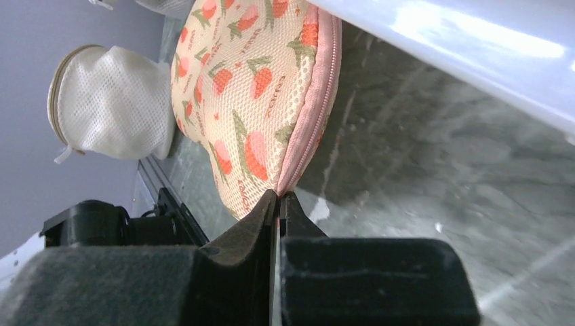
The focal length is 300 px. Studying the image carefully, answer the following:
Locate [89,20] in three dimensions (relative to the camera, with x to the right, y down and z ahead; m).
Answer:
(-0.353, -0.245, 0.506)

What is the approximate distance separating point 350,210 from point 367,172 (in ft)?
0.10

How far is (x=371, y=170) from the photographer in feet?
0.61

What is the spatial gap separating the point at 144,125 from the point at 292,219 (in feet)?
1.30

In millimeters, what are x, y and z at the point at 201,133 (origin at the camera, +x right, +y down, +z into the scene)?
(-80, -25, 257)

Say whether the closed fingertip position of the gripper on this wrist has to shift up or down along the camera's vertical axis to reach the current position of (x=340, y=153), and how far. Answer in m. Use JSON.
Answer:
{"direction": "up", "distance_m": 0.025}

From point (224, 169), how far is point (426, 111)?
122 mm

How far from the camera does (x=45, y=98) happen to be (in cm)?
51.2

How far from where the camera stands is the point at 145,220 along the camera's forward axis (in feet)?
1.31

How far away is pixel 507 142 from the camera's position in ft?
0.43

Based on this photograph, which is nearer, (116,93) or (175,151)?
(116,93)

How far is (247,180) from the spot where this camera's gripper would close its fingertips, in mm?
23

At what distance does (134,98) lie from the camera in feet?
1.34

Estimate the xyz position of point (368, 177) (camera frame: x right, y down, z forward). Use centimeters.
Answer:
(4.8, 1.0, 18.8)

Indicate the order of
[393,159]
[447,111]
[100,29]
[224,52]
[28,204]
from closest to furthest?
[447,111], [393,159], [224,52], [100,29], [28,204]

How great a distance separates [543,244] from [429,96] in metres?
0.09

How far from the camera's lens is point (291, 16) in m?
0.17

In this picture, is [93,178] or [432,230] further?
[93,178]

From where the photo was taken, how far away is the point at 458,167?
0.15 m

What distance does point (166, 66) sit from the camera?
458 millimetres

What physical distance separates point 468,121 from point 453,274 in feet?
0.45

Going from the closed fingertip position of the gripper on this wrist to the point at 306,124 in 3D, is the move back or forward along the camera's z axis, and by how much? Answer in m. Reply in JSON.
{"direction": "back", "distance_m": 0.022}

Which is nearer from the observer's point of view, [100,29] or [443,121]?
[443,121]

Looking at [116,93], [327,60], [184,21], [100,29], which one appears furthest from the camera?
[100,29]

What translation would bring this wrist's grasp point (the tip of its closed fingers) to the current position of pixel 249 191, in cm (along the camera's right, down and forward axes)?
(-1.8, -0.3, 1.1)

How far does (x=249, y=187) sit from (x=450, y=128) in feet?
0.36

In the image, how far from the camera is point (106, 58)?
397mm
